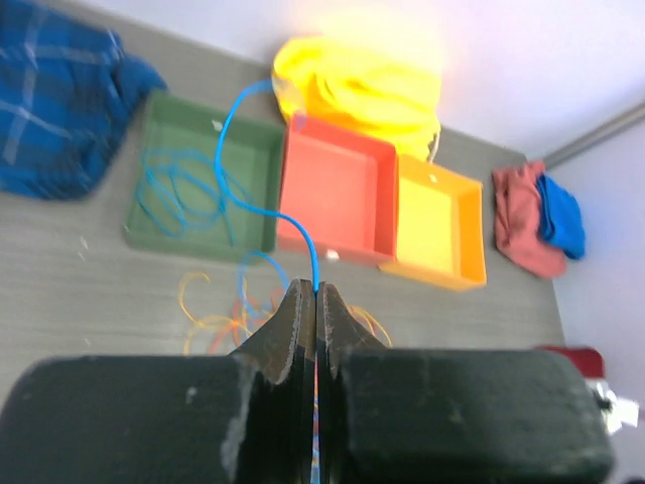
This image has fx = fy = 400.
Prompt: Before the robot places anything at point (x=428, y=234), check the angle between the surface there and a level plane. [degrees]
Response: 0°

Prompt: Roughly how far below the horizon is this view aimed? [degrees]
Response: 58°

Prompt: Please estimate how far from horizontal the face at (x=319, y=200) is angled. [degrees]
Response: 5°

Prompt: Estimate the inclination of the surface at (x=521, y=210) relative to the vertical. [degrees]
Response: 39°

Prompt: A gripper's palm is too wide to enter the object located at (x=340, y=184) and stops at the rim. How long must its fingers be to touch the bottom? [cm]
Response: 5.8 cm

